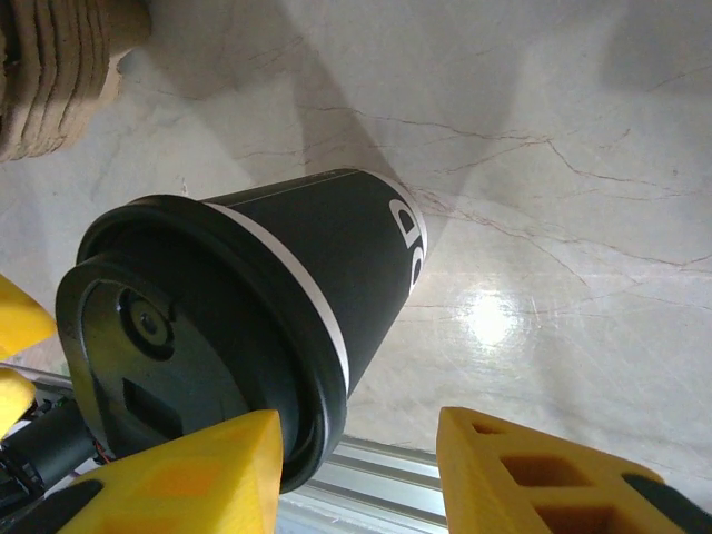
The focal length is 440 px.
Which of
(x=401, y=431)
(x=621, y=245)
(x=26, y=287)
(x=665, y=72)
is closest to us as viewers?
(x=665, y=72)

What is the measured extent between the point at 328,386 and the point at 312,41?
147 mm

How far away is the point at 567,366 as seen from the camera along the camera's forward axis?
0.183 m

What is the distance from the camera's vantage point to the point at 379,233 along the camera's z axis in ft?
0.461

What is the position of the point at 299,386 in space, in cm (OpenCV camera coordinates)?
(-1.1, 2.5, 9.4)

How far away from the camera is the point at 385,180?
0.181 m

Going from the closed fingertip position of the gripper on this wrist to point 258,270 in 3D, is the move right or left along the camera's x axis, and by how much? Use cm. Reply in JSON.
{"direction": "left", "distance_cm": 2.1}

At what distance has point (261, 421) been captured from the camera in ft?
0.272

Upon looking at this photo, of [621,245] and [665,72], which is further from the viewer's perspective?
[621,245]

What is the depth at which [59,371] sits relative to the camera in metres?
0.445

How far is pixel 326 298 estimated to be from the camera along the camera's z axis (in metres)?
0.102

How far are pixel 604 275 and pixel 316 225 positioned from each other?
4.50 inches

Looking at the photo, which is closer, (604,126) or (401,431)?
(604,126)

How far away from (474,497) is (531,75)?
13.6cm

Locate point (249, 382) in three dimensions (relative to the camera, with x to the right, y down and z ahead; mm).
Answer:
(-20, 23, 88)

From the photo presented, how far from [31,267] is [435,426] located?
0.368 metres

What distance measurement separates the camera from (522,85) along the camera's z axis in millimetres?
150

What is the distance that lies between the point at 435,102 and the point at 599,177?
0.211ft

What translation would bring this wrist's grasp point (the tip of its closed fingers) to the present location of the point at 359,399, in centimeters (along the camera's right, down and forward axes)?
(0.4, 4.0, 15.8)

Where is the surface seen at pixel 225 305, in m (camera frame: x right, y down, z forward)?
(-0.026, 0.008, 0.090)

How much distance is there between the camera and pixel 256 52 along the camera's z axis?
0.635 feet

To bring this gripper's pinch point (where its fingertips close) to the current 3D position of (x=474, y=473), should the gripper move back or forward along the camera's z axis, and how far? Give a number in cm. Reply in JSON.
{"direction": "back", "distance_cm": 2.5}

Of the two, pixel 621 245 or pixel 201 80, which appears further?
pixel 201 80

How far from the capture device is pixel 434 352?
0.698 ft

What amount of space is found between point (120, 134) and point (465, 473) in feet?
0.875

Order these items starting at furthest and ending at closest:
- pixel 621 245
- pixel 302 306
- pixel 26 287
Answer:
pixel 26 287
pixel 621 245
pixel 302 306

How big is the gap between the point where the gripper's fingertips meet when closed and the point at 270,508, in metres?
0.022
